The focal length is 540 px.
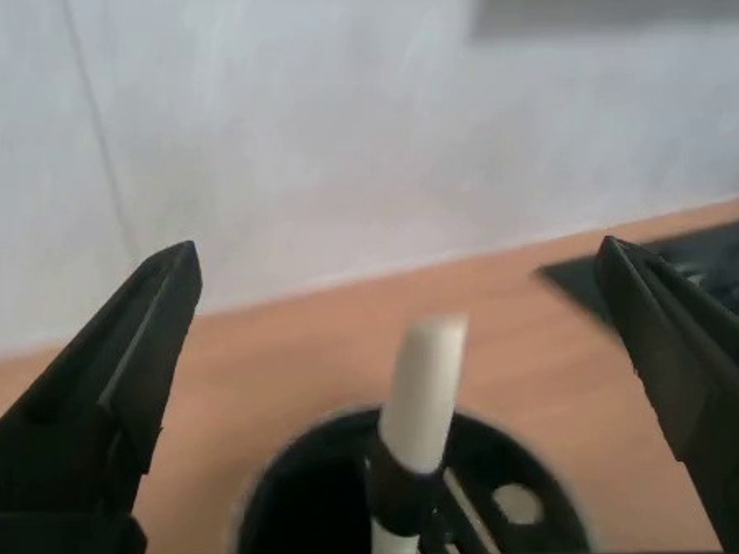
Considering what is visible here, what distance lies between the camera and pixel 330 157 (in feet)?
2.192

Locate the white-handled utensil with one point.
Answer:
(423, 383)

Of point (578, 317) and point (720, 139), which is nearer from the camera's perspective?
point (578, 317)

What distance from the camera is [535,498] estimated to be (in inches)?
8.89

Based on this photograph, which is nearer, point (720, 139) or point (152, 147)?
point (152, 147)

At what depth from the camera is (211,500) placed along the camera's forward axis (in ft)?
1.439

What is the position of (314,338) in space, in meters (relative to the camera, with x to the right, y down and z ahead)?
(-0.066, 0.073, 0.633)

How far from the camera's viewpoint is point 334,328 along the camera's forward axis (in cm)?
65.0

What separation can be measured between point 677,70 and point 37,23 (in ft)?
2.712

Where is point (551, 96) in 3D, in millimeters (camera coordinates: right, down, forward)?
(253, -252, 751)

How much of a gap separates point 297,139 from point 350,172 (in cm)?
8.5

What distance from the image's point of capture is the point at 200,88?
56.7 centimetres

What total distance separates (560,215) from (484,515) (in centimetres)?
74.0

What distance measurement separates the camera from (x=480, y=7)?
642mm

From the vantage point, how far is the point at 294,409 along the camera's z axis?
1.738 ft

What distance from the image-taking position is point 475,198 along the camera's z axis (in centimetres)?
79.4

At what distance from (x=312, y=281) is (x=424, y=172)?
214 mm

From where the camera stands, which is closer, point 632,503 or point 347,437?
point 347,437
